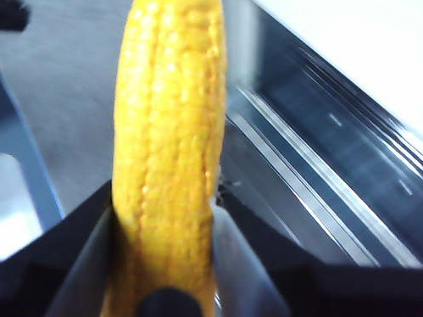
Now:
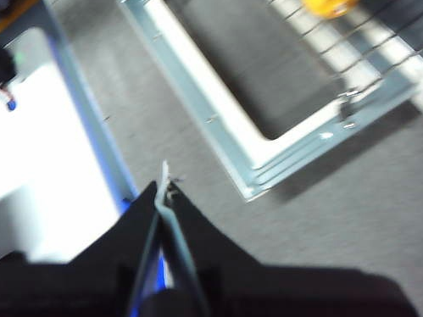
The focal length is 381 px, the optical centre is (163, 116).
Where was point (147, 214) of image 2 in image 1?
on the gripper
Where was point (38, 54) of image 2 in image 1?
[10, 185]
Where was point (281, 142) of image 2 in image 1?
out of view
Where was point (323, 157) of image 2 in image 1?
out of view
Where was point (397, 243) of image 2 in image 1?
out of view
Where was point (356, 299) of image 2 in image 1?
on the gripper
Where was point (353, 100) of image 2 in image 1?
hidden
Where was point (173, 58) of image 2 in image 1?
hidden
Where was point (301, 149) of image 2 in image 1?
out of view
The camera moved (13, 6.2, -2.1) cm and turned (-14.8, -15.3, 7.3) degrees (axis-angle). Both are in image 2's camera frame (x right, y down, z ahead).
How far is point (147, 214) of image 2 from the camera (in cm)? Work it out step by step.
Match in image 1: it moves with the camera, so can't triangulate
Estimated depth ≈ 10.2 cm
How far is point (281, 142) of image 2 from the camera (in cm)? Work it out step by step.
Match in image 1: out of view, so can't triangulate
Estimated depth ≈ 36.6 cm
